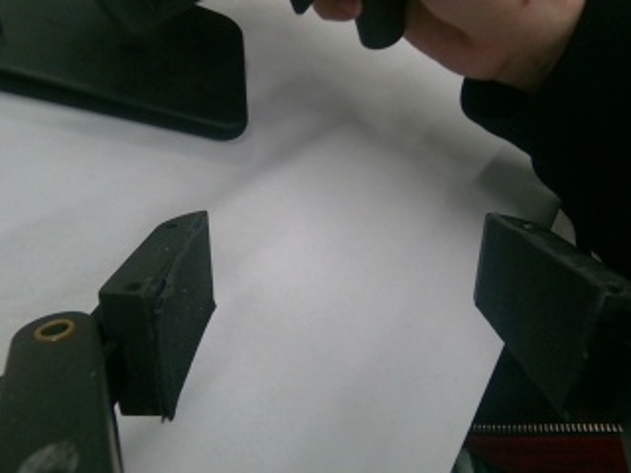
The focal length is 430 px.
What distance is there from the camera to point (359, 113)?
0.260m

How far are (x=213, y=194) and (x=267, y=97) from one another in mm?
71

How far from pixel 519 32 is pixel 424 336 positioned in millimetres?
149

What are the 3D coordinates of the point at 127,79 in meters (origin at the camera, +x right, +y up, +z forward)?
(-0.079, 0.065, 0.175)

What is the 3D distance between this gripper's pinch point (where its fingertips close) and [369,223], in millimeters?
115

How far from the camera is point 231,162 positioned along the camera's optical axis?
0.197 m

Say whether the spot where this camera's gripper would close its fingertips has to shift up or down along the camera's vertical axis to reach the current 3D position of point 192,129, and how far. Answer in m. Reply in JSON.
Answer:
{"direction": "up", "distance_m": 0.050}

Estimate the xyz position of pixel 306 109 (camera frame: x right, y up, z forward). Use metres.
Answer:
(-0.005, 0.071, 0.238)

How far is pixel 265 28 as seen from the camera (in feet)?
0.821

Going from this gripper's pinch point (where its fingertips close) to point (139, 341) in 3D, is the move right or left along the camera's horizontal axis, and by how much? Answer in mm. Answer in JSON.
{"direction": "left", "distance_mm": 34}

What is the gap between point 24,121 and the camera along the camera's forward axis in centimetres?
15.7

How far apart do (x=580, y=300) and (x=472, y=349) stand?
0.530 feet

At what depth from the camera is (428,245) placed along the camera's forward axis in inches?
9.47

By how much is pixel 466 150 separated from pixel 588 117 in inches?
3.39

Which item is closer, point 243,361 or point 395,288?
point 243,361

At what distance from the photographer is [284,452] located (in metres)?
0.154

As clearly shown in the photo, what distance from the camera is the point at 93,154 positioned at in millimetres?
165

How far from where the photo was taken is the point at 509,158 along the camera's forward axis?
1.079ft

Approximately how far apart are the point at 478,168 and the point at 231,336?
0.710 ft

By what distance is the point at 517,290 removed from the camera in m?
0.091

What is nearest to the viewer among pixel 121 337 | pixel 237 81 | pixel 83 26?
pixel 121 337

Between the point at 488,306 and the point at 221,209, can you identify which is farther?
the point at 221,209

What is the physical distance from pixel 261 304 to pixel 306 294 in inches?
0.89

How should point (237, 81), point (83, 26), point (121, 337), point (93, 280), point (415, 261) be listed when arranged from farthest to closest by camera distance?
point (415, 261)
point (237, 81)
point (83, 26)
point (93, 280)
point (121, 337)

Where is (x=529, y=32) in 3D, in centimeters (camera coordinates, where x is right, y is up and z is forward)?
(9.9, 9.5, 20.0)

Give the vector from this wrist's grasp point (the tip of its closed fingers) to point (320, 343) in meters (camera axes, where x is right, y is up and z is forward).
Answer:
(-0.004, -0.043, 0.069)

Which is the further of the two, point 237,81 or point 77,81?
point 237,81
